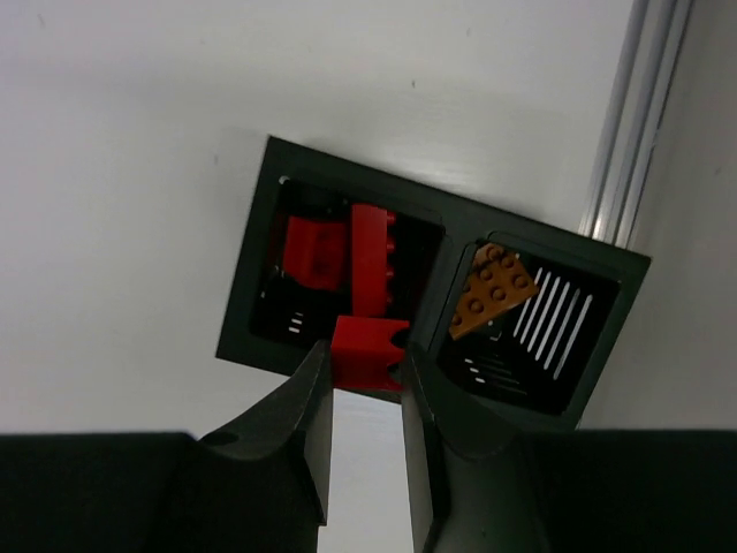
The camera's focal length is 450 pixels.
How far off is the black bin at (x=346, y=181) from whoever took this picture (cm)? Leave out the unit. 20
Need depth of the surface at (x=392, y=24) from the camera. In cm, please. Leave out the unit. 30
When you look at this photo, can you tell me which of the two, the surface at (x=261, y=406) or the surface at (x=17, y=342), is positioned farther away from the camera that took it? surface at (x=17, y=342)
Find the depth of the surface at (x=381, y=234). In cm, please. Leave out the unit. 24
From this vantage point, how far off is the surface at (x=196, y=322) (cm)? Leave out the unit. 34
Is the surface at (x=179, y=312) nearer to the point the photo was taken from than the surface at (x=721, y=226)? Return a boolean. false
